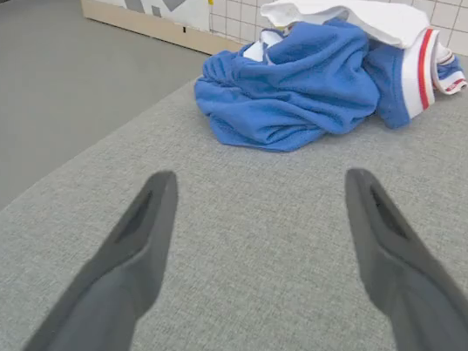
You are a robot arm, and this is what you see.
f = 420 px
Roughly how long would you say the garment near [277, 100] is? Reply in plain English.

From one end to the other, the garment near [277, 100] is roughly 12.1 cm.

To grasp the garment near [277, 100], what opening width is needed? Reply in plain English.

The real-world width of the garment near [277, 100] is close to 8.2 cm.

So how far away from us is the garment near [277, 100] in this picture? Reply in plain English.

The garment near [277, 100] sits 30.9 cm from the camera.

